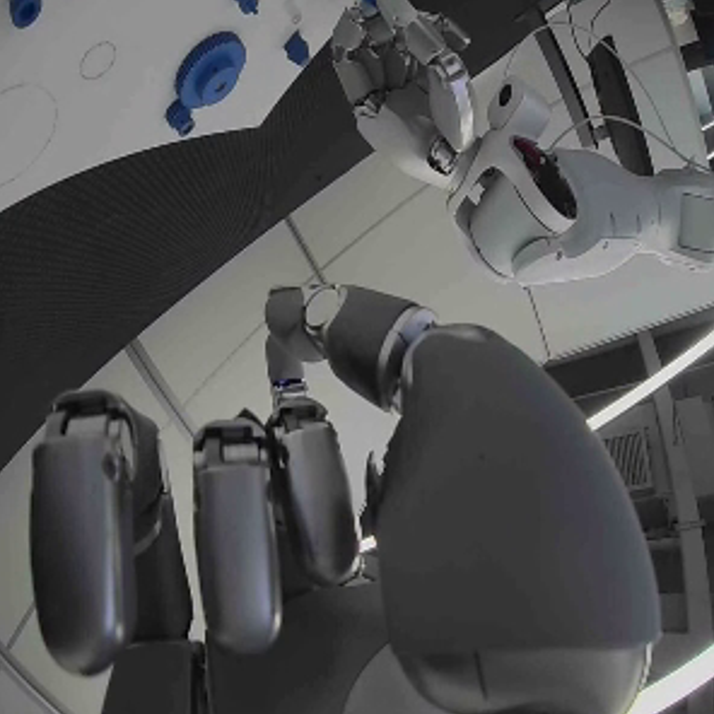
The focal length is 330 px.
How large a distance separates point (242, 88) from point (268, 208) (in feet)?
1.88

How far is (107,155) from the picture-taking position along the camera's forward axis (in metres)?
0.20

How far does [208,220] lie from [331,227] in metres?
1.16

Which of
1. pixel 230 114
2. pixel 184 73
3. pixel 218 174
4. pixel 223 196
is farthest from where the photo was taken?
pixel 223 196

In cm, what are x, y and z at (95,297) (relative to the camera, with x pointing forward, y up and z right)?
(38.0, 7.6, -37.1)

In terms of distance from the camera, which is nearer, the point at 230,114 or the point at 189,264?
the point at 230,114

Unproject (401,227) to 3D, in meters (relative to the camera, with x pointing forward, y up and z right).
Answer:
(1.620, 0.529, 0.223)

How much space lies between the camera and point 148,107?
20.0 centimetres

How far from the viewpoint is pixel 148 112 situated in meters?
0.20

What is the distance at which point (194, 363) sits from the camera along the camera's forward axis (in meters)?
1.31

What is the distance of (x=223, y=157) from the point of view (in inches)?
15.40

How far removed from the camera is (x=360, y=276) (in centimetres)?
171.1

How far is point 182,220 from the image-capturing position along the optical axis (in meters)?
0.45

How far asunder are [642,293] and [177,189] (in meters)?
1.99

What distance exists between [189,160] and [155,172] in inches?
1.90

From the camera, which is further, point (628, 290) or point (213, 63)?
point (628, 290)

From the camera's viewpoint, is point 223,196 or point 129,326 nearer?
point 223,196

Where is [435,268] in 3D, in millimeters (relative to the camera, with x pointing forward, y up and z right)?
(1662, 372, 405)

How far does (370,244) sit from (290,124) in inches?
48.59

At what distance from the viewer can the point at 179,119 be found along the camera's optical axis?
0.738 feet

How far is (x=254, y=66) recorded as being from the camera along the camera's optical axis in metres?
0.26

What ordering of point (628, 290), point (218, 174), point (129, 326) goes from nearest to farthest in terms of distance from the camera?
1. point (218, 174)
2. point (129, 326)
3. point (628, 290)

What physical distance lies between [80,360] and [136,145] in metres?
0.44
